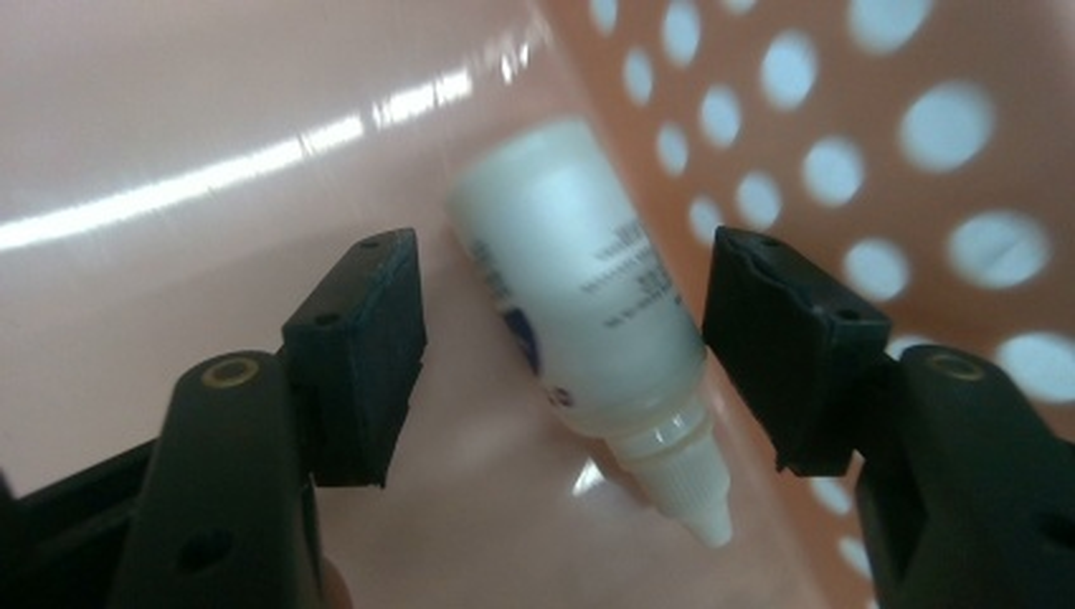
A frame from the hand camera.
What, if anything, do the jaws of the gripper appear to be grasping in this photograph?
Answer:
The jaws appear open on either side of a small white bottle and do not seem to be clamped on it.
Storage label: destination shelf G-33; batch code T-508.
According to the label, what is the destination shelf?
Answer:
Shelf G-33
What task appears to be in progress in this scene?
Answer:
The gripper appears to be either picking up a small white bottle from a container or releasing it there.
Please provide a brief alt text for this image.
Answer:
A small white bottle with a tapered cap lies in an orange-pink container with a perforated side, between two black gripper jaws.
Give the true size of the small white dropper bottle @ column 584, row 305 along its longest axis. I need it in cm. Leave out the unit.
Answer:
8.2
